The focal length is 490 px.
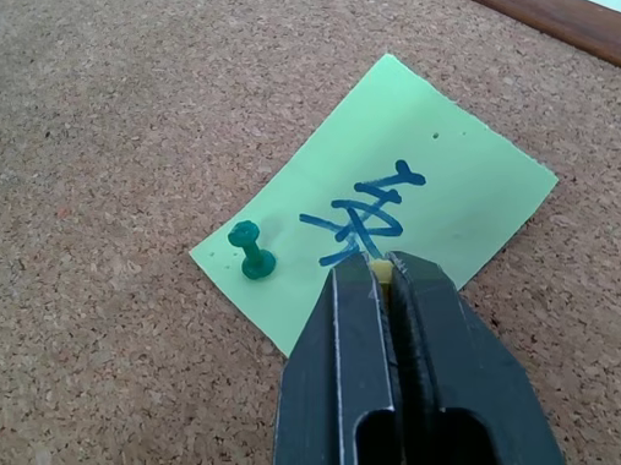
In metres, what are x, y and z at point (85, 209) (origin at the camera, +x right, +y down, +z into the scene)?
(-0.062, -0.006, 0.133)

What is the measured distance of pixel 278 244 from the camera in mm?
118

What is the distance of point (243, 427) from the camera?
95mm

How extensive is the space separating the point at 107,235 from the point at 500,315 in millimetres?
99

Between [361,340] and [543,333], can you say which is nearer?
[361,340]

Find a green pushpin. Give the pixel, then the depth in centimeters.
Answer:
(252, 249), 10.9 centimeters

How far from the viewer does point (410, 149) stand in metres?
0.128

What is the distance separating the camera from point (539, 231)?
0.367 feet

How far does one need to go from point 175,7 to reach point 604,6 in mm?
147

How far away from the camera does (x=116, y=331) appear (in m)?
0.111

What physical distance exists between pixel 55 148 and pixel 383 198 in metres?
0.101

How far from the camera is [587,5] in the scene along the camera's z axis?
151 millimetres

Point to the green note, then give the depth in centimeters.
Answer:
[391,209], 12.0 centimeters

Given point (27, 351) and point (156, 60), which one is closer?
point (27, 351)

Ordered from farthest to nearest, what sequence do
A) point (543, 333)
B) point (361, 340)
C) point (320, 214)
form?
1. point (320, 214)
2. point (543, 333)
3. point (361, 340)

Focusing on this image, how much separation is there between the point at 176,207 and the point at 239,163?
21 mm

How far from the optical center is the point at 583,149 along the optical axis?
4.85 inches

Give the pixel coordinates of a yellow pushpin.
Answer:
(381, 272)

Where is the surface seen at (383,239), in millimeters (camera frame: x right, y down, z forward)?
(18, 2, 116)

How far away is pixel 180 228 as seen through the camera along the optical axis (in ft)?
0.412
